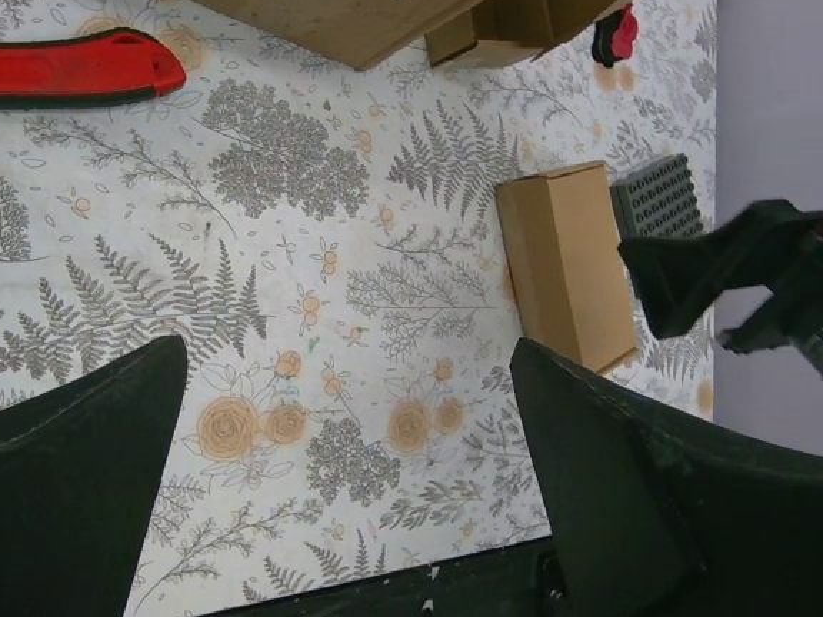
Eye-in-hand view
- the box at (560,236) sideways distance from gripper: 17 cm to the right
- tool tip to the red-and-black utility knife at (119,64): 24 cm
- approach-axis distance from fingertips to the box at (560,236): 24 cm
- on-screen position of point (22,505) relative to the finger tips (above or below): below
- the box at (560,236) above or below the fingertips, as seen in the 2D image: above
